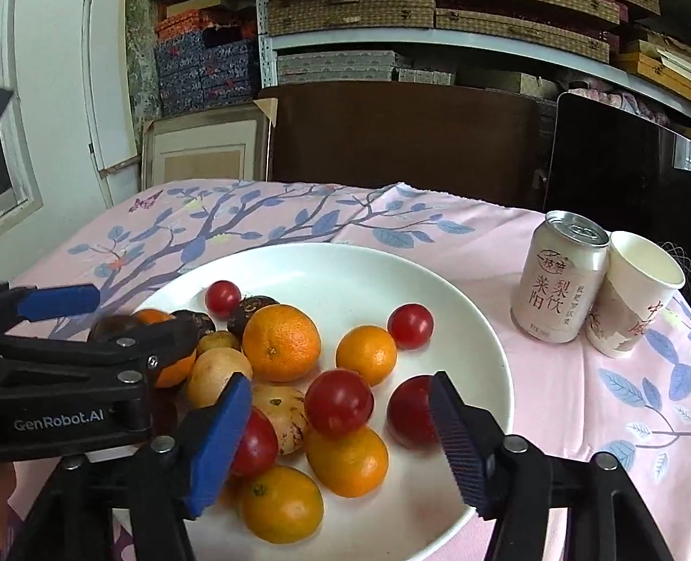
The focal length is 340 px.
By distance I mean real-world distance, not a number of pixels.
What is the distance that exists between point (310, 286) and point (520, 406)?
0.595ft

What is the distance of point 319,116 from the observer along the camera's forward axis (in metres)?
0.967

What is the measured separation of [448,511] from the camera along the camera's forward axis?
0.113m

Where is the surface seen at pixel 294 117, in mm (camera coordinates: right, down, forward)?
(-165, -530, 992)

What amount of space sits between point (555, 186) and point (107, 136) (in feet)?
5.214

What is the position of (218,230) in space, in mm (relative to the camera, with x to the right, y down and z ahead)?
(-154, -62, 386)

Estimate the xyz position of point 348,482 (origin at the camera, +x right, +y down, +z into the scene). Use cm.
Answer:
(0.2, 8.7, 12.7)

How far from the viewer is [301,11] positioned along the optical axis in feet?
2.593

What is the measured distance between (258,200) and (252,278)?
0.649 feet

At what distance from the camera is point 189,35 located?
0.993 metres

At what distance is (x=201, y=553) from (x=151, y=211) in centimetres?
48.2

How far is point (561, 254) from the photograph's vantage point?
0.624 ft

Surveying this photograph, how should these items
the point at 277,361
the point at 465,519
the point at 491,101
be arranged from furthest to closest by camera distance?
1. the point at 491,101
2. the point at 277,361
3. the point at 465,519

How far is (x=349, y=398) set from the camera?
0.423 feet

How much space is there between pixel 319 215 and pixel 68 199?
1206 millimetres

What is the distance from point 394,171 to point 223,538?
38.95 inches

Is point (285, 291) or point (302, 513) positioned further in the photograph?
point (285, 291)

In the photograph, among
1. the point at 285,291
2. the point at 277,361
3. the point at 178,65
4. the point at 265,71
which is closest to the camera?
the point at 277,361

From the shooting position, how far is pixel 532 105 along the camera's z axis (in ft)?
2.416

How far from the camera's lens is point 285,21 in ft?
2.710

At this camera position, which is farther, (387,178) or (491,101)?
(387,178)

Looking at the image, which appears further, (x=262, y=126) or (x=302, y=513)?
(x=262, y=126)

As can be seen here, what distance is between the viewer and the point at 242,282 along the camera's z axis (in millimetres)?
267
